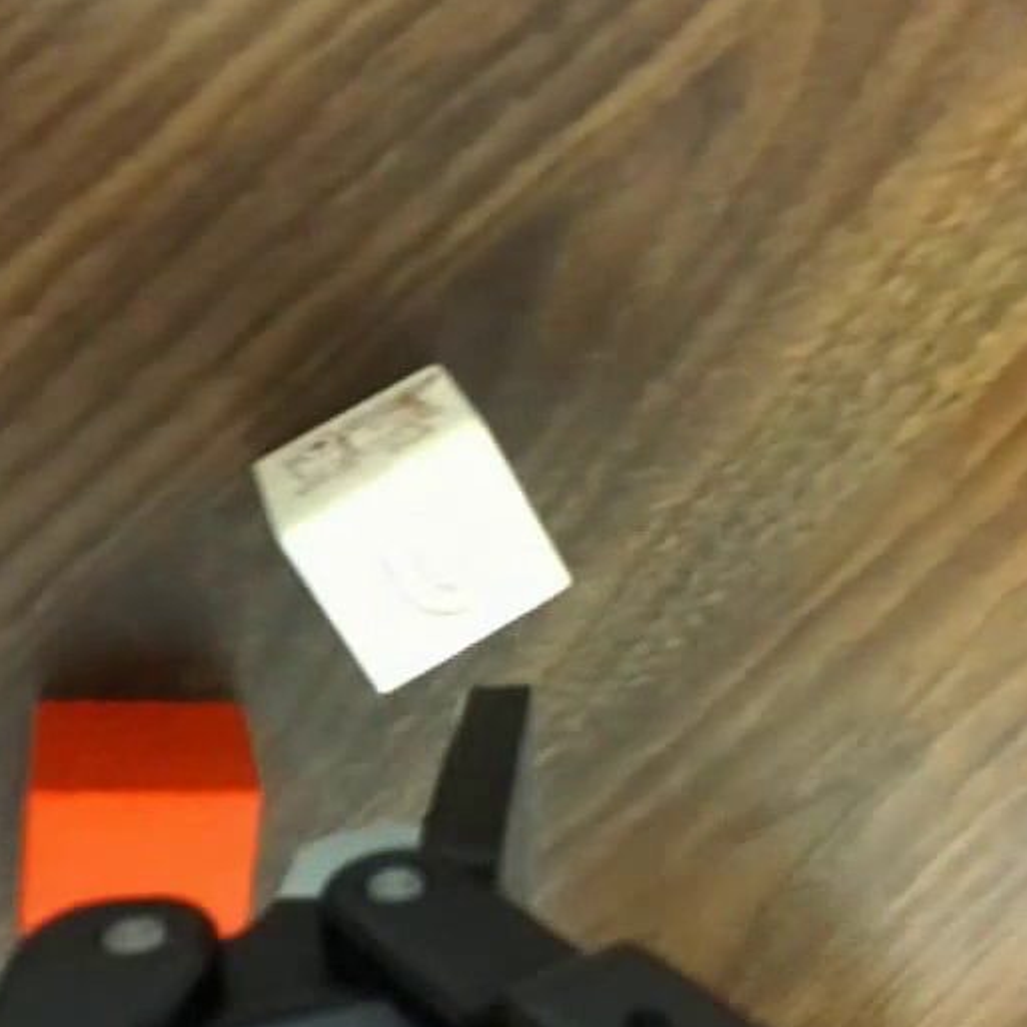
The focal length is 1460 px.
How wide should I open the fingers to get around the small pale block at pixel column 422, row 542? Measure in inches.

It measures about 1.2 inches.

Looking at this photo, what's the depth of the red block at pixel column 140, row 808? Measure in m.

Estimated at 0.195 meters.

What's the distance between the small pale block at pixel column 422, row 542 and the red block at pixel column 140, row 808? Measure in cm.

I get 5.1 centimeters.

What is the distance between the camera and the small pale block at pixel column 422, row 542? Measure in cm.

I'd say 19.6 centimeters.

